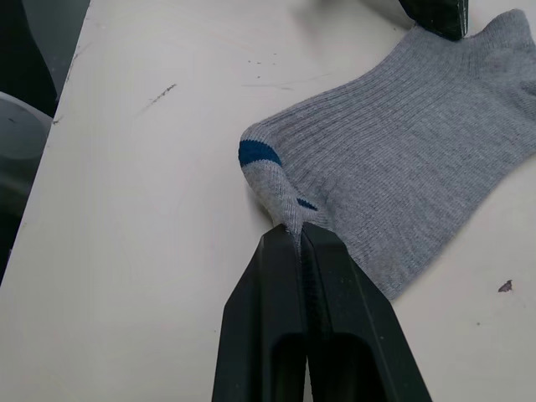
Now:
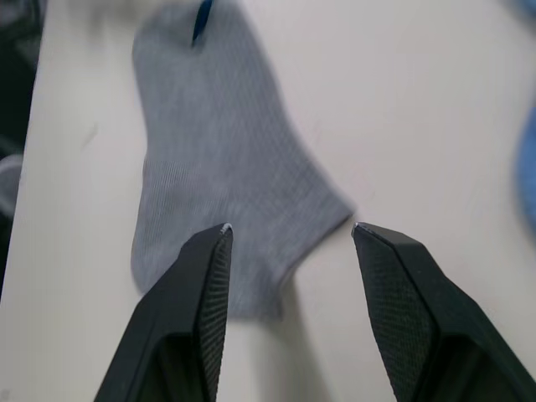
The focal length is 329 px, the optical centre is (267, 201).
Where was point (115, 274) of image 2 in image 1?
[203, 300]
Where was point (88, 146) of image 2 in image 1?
[165, 108]
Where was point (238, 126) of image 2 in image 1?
[381, 139]
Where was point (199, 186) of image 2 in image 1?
[337, 203]
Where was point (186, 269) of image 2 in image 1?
on the gripper
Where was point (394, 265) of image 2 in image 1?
on the gripper
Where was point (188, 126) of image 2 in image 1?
[316, 121]
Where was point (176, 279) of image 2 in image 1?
on the gripper
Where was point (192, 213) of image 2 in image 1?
hidden
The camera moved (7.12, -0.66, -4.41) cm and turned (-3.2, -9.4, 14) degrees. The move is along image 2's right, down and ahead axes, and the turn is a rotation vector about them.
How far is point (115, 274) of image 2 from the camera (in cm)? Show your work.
Same point in image 1: (203, 300)
Lens distortion: small
Without the rotation = (203, 300) rotated by (3.2, 9.4, -14) degrees = (281, 285)
Disparity in x = 281 − 115 = 166 px
Pixels from centre = 281 − 267 = 14 px
Depth = (focal length × move right − pixels from centre × move ahead) / disparity = (329 × 7.12 − 14 × (-4.41)) / 166 = (2342.48 − (-61.74)) / 166 = 2404.22 / 166 = 14.5 cm
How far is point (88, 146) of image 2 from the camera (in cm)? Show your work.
Same point in image 1: (165, 108)
Lens distortion: small
Without the rotation = (165, 108) rotated by (3.2, 9.4, -14) degrees = (199, 113)
Disparity in x = 199 − 88 = 111 px
Pixels from centre = 199 − 267 = -68 px
Depth = (focal length × move right − pixels from centre × move ahead) / disparity = (329 × 7.12 − (-68) × (-4.41)) / 111 = (2342.48 − 299.88) / 111 = 2042.6 / 111 = 18.4 cm
